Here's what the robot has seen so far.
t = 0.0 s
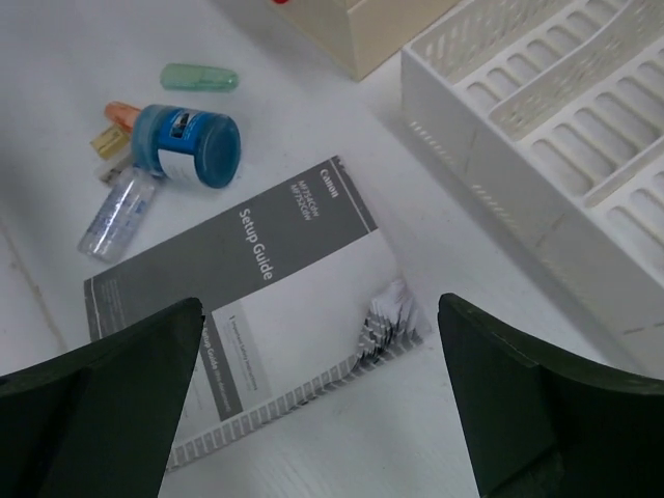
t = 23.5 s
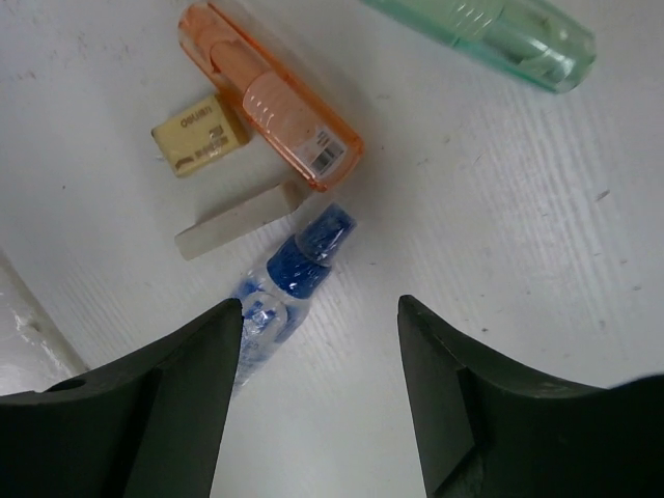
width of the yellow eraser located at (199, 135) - 0.022 metres
